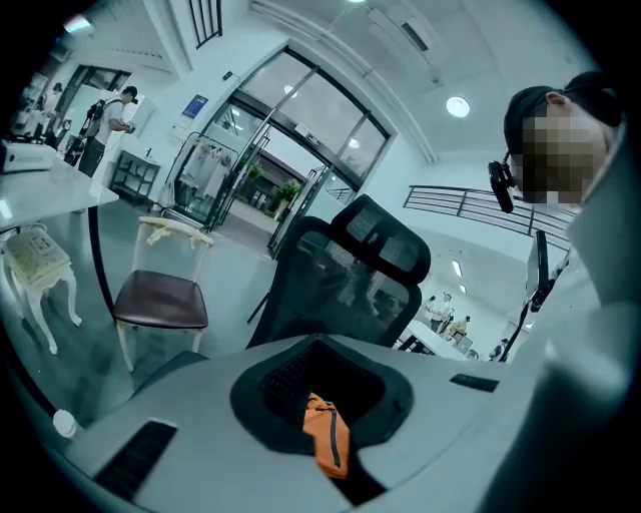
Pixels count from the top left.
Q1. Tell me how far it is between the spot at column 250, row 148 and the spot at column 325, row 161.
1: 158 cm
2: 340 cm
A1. 1

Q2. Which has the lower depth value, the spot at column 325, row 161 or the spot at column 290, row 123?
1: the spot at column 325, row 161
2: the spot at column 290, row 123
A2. 2

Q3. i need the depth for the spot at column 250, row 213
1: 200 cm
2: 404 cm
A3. 2

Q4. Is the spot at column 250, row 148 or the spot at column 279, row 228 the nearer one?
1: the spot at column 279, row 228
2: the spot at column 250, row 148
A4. 2

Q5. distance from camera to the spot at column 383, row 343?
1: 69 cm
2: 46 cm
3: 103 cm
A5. 2

